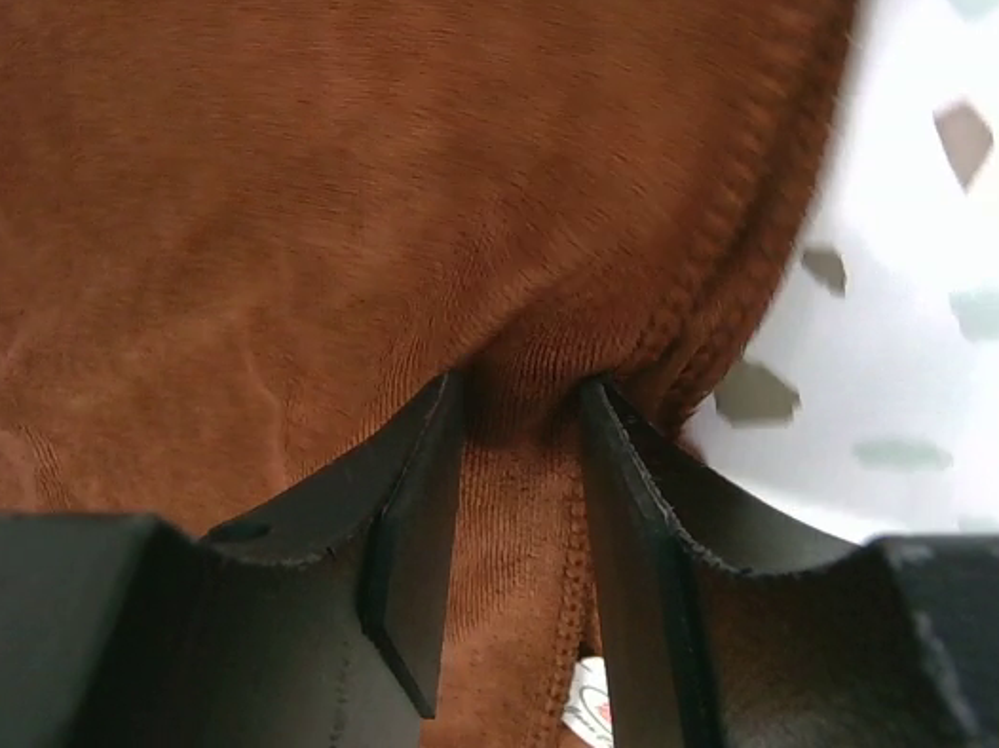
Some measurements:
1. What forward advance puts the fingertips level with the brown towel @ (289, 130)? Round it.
approx. 3 cm
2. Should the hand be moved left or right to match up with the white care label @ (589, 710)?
right
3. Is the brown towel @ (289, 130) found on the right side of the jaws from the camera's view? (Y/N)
N
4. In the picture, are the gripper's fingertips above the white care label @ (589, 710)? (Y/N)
Y
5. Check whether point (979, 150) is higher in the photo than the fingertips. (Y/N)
Y
